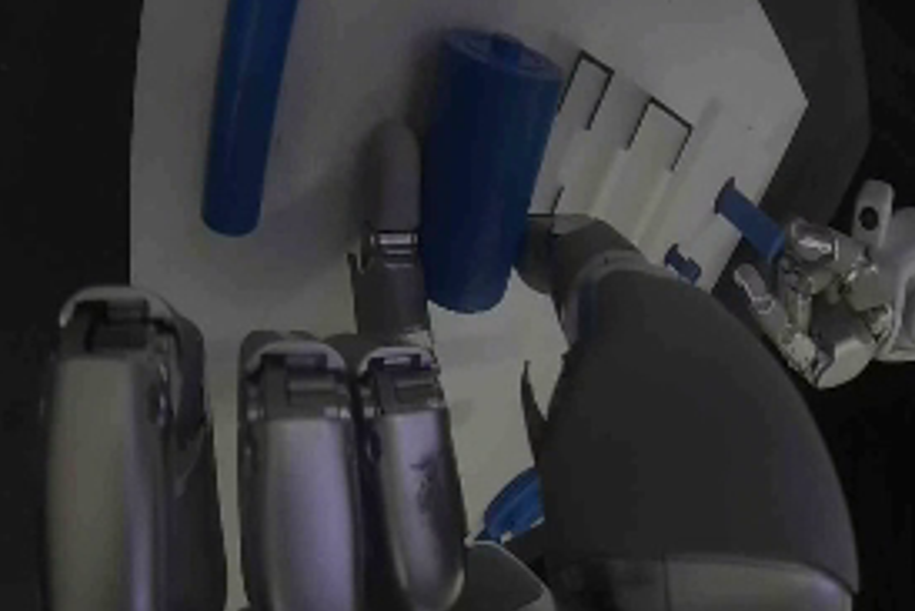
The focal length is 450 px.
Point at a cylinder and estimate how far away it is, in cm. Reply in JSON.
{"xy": [495, 98], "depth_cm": 9.9}
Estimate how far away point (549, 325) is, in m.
0.22
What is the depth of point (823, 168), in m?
0.37
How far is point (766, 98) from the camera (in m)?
0.23
